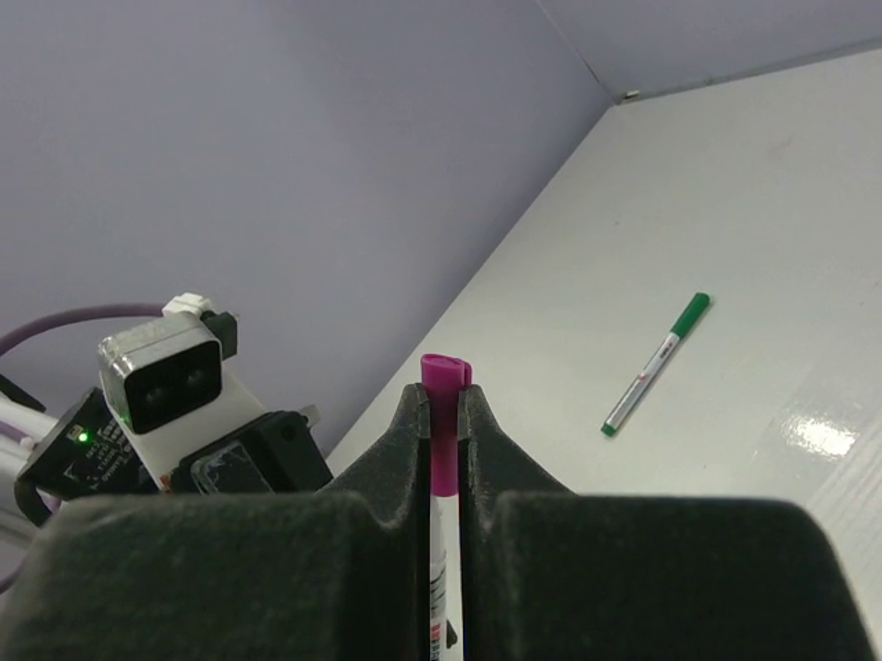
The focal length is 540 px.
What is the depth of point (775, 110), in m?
0.535
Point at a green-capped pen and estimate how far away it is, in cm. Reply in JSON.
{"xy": [699, 302], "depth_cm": 44.2}
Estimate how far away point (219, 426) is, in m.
0.247
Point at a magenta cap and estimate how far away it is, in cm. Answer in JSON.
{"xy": [445, 375], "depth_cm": 13.9}
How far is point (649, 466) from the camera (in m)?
0.392
